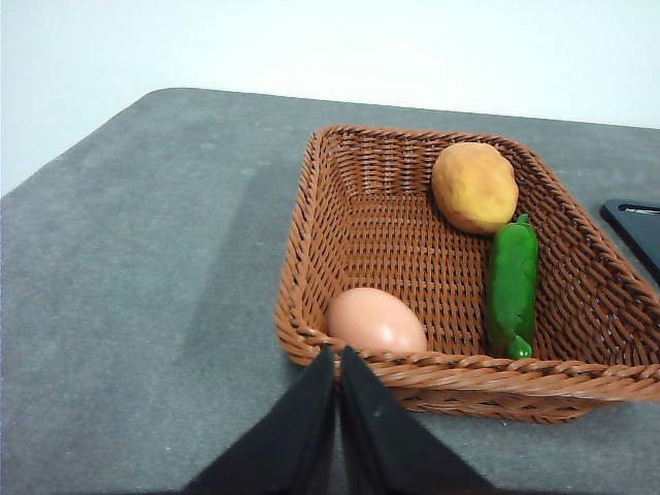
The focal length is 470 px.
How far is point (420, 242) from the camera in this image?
0.372 metres

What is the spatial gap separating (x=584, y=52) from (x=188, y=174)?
22.09 inches

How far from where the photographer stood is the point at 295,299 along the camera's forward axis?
22.2cm

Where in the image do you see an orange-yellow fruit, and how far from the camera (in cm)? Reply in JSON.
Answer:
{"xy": [474, 187], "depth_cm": 35.2}

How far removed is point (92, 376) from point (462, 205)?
0.270 meters

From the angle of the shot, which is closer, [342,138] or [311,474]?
[311,474]

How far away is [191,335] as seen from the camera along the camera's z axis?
0.931 ft

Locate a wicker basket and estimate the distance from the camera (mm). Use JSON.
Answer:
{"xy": [310, 258], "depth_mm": 262}

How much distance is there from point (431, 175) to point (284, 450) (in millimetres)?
349

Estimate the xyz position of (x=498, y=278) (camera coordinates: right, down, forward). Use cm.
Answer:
(10.3, 2.0, 29.9)

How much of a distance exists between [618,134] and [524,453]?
589 mm

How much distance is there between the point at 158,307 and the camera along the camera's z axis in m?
0.302

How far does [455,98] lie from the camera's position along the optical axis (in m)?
0.695

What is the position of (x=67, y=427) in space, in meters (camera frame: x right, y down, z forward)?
(-0.131, 0.087, 0.228)

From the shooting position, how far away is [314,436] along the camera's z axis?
8.5 centimetres

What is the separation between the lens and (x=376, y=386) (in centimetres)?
9.8

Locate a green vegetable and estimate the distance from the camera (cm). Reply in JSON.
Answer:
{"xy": [512, 284], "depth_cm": 29.1}

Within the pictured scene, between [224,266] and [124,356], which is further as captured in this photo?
[224,266]

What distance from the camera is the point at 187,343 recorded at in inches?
10.95

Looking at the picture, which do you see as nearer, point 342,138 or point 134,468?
point 134,468
